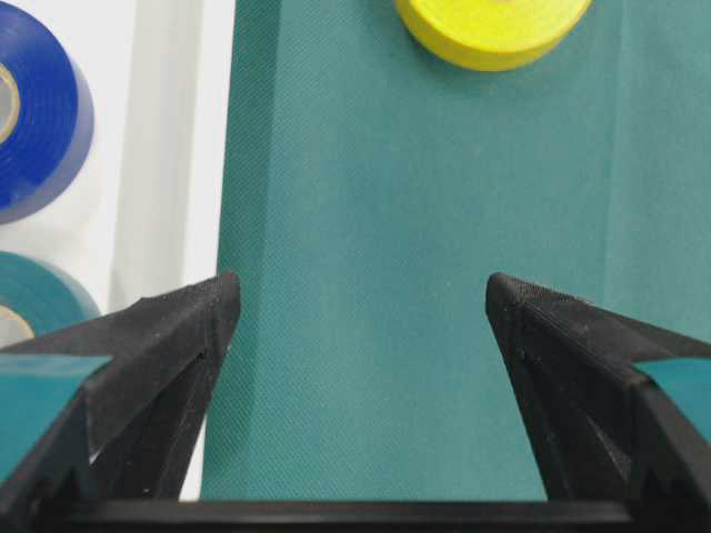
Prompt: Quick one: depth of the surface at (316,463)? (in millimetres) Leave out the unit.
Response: 242

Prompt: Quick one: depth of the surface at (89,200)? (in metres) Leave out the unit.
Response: 0.24

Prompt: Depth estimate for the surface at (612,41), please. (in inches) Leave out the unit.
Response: 10

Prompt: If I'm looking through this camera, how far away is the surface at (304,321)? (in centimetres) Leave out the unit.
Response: 25

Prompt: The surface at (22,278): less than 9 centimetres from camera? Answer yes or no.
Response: No.

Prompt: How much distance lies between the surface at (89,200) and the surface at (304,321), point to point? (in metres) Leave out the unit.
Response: 0.09

